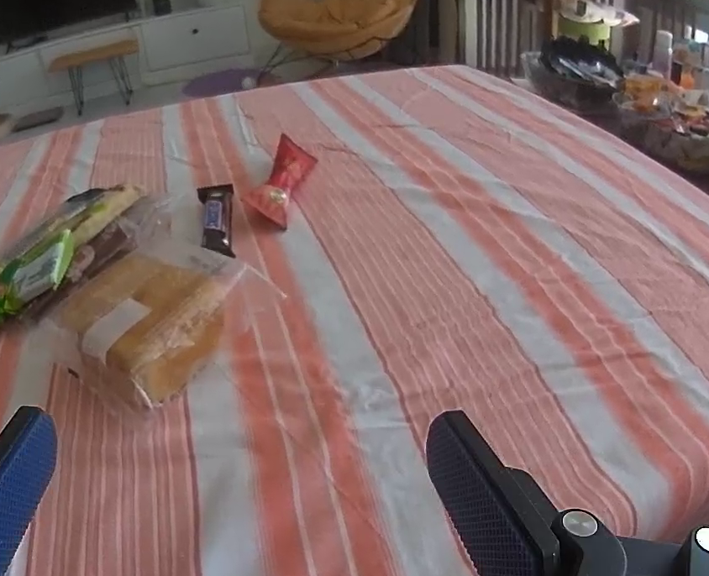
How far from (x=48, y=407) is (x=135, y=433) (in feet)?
0.20

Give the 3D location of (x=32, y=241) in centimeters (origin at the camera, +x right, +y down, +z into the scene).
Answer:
(-26.3, -3.8, 36.7)

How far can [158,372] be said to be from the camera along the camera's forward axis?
23.7 cm

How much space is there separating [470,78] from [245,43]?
233.8 centimetres

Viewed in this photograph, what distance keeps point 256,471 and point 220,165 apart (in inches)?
13.81

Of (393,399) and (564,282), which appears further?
(564,282)

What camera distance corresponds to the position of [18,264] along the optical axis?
327 mm

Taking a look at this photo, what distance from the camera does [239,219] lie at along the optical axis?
411 mm

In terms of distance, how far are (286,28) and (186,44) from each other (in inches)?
37.08

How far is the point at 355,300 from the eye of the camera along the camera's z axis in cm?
32.9

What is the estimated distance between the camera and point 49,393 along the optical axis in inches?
10.13

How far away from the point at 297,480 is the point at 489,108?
54.5cm

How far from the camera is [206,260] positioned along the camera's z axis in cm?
28.2

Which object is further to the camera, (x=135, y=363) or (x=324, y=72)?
(x=324, y=72)

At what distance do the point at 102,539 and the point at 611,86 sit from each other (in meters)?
0.94

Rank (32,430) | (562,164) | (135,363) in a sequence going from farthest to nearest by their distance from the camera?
(562,164) > (135,363) > (32,430)

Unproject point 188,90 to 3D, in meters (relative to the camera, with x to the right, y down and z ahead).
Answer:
(-0.820, -1.025, 2.430)

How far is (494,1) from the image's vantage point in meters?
2.02

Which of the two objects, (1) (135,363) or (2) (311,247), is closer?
(1) (135,363)

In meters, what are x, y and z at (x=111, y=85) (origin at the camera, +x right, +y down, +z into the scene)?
(-1.291, -1.128, 2.458)

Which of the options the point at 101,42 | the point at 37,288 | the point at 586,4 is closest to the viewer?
the point at 37,288

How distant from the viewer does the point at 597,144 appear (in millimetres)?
542

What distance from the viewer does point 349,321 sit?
31.2 cm
